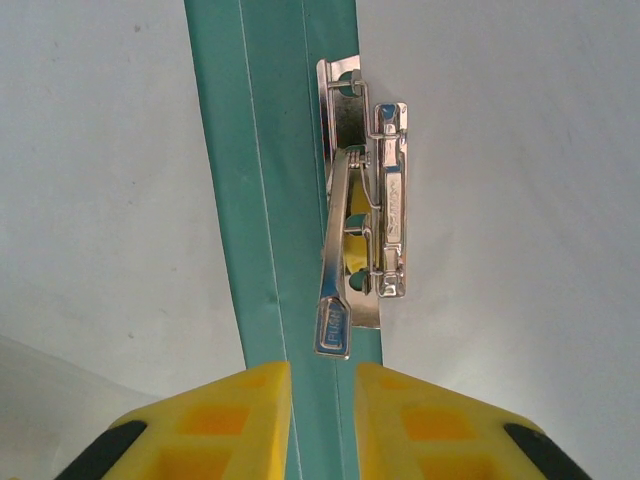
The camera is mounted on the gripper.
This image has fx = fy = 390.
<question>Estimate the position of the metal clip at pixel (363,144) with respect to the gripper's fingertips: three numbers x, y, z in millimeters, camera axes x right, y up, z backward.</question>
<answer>[14, 67, -42]</answer>
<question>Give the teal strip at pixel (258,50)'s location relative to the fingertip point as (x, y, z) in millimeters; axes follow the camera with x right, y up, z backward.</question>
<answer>[-21, 96, -35]</answer>
